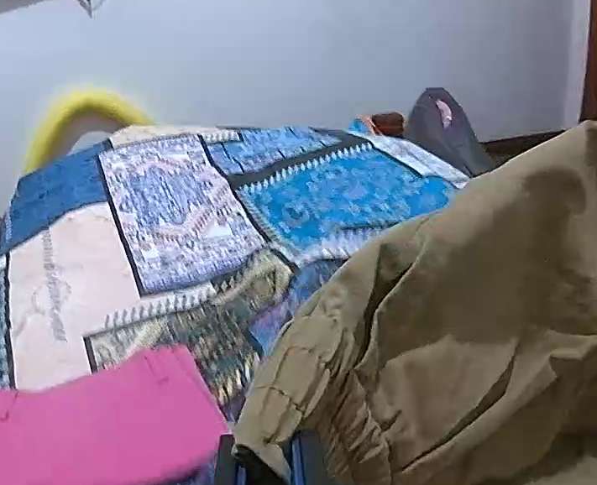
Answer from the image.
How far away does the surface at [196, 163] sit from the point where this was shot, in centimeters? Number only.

78

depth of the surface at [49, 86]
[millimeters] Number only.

1372

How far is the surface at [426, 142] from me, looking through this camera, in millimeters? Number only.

1779

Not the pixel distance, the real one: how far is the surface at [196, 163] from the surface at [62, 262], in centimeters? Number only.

26

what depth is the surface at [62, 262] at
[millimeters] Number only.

612

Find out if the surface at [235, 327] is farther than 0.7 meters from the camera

no

